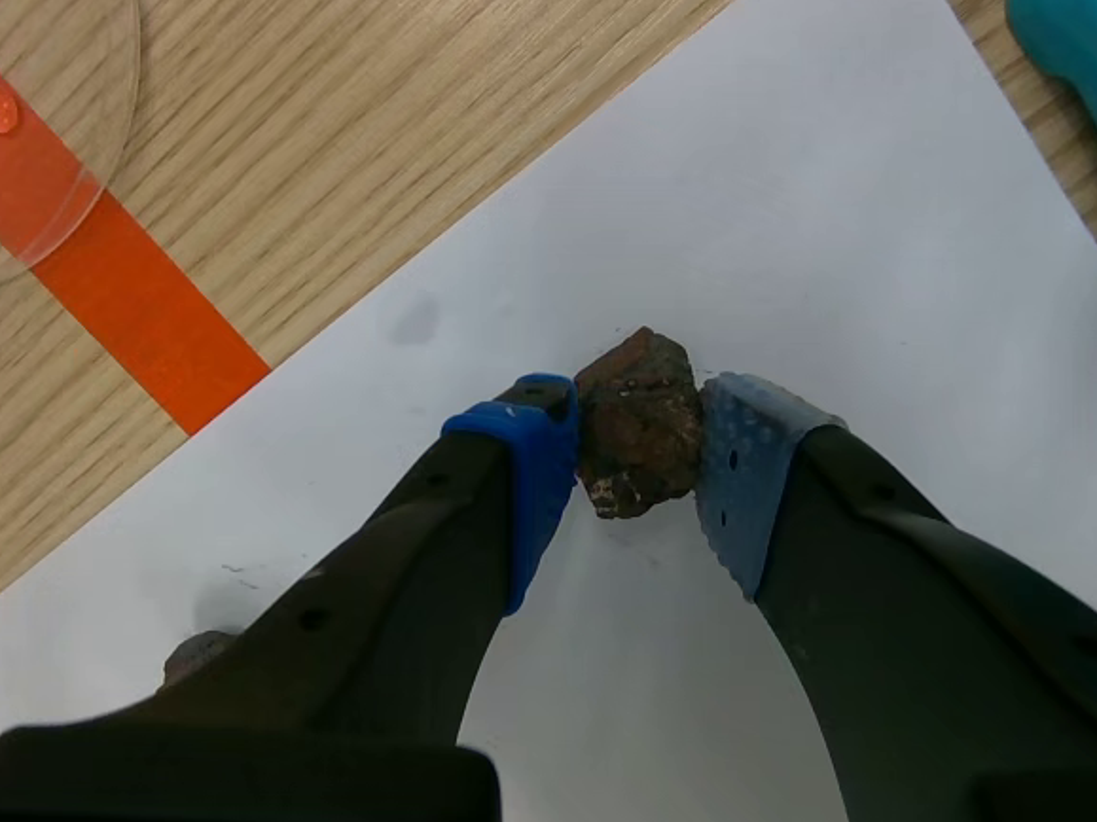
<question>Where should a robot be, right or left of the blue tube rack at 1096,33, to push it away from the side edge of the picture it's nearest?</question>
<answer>Right</answer>
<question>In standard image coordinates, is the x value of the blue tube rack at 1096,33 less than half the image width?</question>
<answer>No</answer>
